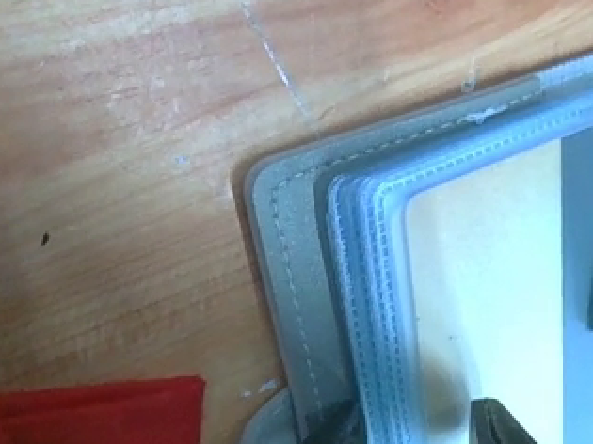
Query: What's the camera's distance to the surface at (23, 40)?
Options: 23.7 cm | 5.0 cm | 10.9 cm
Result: 10.9 cm
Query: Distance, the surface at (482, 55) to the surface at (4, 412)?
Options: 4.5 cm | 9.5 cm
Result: 9.5 cm
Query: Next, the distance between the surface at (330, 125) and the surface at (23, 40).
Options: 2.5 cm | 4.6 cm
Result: 4.6 cm
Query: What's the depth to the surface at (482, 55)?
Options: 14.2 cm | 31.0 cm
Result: 14.2 cm
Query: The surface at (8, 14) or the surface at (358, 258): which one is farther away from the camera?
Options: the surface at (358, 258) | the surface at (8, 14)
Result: the surface at (358, 258)
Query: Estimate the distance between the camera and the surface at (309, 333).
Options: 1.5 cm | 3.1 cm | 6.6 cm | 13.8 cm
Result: 13.8 cm
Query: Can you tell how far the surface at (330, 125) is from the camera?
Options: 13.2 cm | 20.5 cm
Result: 13.2 cm
